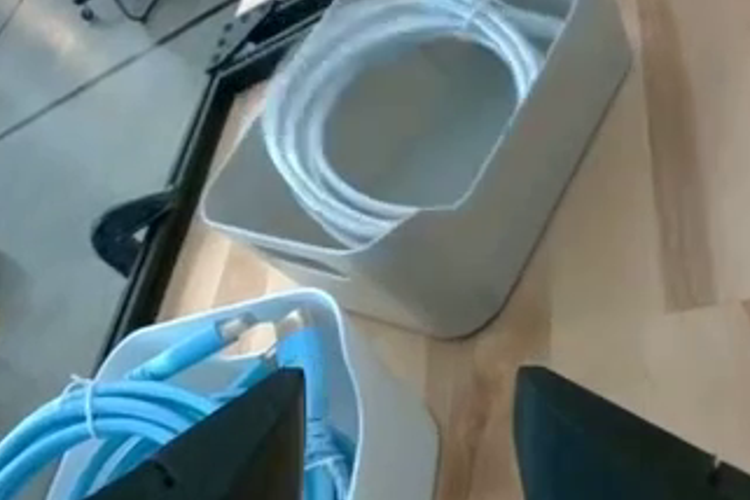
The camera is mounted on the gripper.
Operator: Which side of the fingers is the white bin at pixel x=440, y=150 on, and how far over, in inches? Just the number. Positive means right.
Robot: 1.9
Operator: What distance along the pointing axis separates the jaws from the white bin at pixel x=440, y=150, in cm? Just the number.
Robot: 30.6
